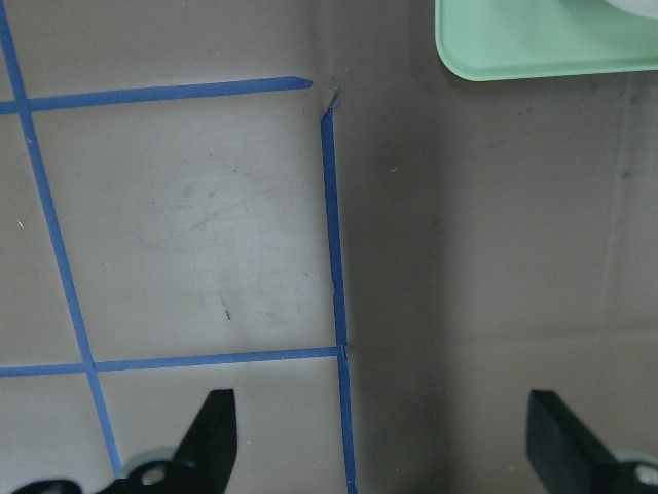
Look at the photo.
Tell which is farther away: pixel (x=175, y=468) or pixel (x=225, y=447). Pixel (x=225, y=447)
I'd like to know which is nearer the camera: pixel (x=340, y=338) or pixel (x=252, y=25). Pixel (x=252, y=25)
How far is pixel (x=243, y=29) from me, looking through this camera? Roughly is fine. 36 centimetres
